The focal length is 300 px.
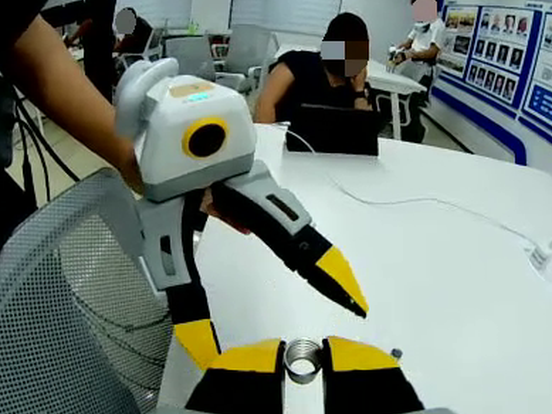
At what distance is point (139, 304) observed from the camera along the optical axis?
297 mm

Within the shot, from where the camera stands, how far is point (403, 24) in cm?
369.5

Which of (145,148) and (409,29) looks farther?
(409,29)

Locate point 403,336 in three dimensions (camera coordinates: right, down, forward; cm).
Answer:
(14.2, 15.0, 29.4)

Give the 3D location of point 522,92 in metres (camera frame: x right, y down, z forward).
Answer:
(2.305, -1.084, 1.941)

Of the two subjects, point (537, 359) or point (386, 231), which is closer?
point (537, 359)

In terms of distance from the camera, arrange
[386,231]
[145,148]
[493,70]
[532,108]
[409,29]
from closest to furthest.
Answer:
[145,148] < [386,231] < [532,108] < [493,70] < [409,29]

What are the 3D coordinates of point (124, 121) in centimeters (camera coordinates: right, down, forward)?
(-9.0, -4.9, 15.3)

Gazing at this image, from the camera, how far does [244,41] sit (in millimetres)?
2835

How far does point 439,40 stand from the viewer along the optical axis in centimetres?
200.8

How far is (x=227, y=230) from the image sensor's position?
0.429 meters

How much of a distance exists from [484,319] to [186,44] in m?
2.469

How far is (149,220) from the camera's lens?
17.3 cm

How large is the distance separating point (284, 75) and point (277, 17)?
363.8cm

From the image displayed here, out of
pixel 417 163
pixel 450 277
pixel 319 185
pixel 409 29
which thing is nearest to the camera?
pixel 450 277

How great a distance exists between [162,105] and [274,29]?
4614 millimetres

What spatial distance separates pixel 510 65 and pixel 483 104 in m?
0.618

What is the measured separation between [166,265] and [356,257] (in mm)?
300

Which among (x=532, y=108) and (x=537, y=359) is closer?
(x=537, y=359)

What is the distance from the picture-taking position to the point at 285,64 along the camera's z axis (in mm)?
1065

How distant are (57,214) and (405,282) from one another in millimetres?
407

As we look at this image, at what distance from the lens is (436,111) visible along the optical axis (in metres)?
3.765

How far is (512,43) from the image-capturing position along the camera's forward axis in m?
1.941
